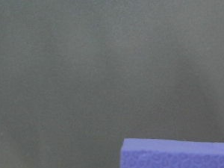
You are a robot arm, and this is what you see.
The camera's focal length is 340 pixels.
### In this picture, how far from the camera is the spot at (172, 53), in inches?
8.3 inches.

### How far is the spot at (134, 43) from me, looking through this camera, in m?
0.212 meters.

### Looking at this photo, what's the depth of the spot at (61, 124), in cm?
21.1 centimeters.

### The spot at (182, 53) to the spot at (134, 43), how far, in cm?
3.1 centimeters.

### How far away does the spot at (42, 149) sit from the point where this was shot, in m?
0.210 meters.

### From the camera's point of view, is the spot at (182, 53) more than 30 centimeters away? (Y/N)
N.

